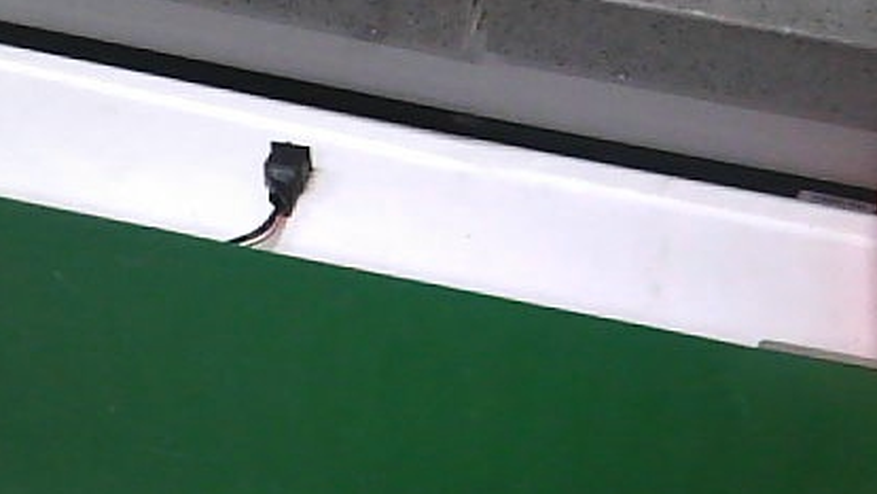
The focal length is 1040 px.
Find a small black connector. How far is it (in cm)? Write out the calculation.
Pixel: (289, 166)
Endpoints: (288, 145), (288, 215)
Apparent size = 215 - 145 = 70 px
Real size ≈ 3.5 cm
Distance from the camera = focal length × real size / apparent size = 1040 × 3.5 / 70 = 52.0 cm
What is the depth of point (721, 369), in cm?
36.1
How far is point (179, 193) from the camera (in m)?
0.505
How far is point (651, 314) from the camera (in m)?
0.470
